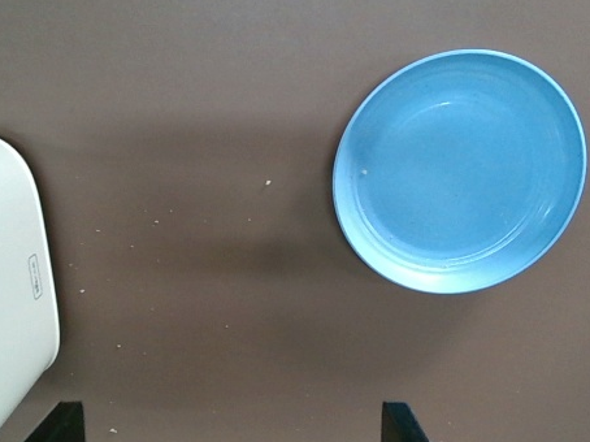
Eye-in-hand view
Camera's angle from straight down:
19°
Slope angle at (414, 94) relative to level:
20°
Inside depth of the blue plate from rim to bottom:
0.020 m
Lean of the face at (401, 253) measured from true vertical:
64°
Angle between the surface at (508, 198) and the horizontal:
5°
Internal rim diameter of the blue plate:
0.186 m
